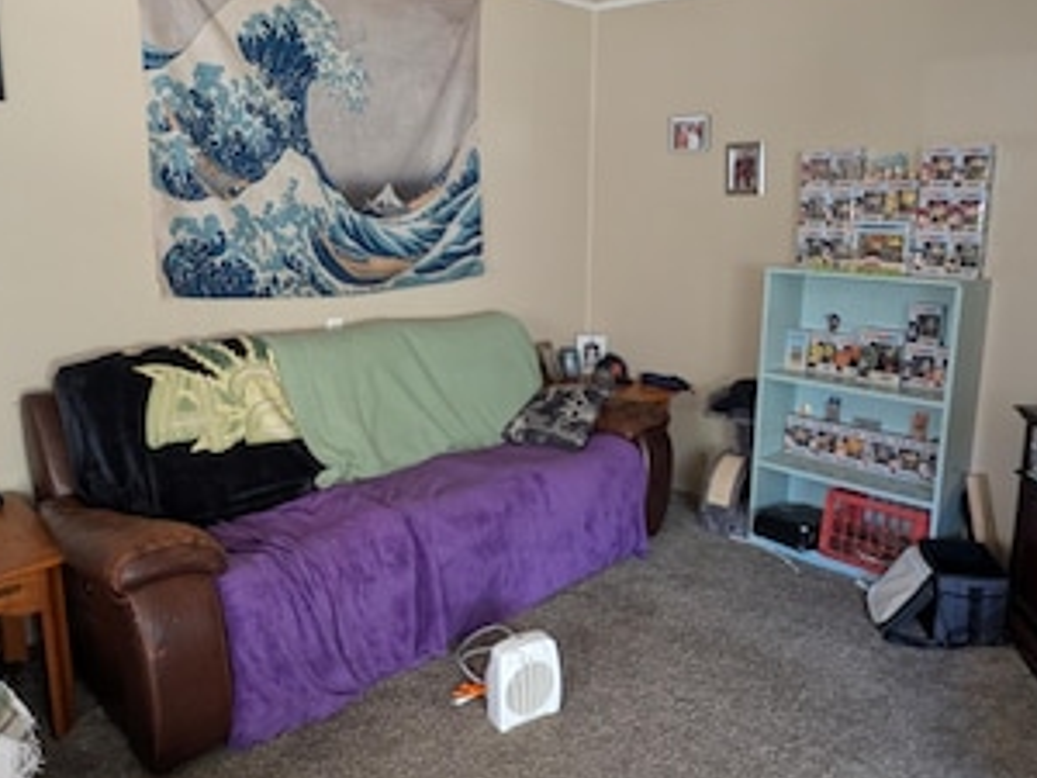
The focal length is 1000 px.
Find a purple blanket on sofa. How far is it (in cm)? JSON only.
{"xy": [413, 568], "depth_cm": 254.2}
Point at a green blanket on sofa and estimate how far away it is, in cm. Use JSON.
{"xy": [406, 389], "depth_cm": 308.4}
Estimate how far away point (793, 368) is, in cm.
338.5
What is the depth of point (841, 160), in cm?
326.3
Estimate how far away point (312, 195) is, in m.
3.022
